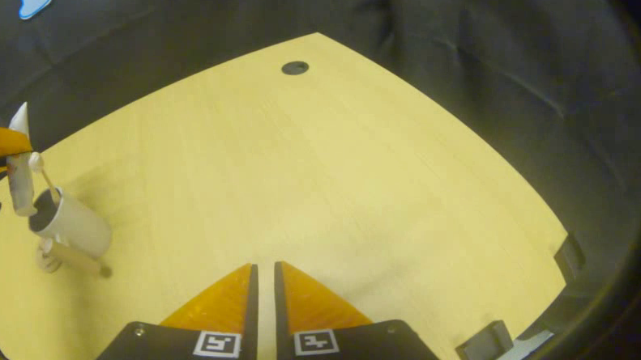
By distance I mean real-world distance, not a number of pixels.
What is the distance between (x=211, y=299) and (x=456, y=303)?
9.56 inches

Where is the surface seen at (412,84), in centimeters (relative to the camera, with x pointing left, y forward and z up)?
(-24.4, 58.6, 26.0)

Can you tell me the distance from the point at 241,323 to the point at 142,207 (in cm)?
30.2

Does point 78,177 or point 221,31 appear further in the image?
point 221,31

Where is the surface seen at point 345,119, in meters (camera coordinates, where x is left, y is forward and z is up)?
(-0.040, 0.376, 0.101)

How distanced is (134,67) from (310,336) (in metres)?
0.656

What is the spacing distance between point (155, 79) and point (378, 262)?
62.5 cm

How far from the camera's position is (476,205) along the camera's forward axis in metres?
0.280

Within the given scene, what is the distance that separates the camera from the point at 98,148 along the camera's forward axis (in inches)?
14.96

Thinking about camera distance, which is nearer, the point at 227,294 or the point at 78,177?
the point at 227,294

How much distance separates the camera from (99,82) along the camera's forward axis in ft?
1.346

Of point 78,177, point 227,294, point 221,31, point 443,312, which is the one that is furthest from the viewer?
point 221,31

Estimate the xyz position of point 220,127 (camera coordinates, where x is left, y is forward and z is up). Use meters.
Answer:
(0.158, 0.384, 0.095)

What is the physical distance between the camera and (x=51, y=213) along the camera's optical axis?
0.179m

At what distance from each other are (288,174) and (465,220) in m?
0.229

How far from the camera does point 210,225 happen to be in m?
0.282

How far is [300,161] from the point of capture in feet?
1.097

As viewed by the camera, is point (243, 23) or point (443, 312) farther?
point (243, 23)

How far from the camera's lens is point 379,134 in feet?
1.159

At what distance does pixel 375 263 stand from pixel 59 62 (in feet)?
2.531

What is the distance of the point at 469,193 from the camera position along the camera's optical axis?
290 mm

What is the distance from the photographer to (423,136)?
0.346 m

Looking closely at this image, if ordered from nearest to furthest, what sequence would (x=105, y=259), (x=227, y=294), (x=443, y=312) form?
(x=227, y=294), (x=443, y=312), (x=105, y=259)
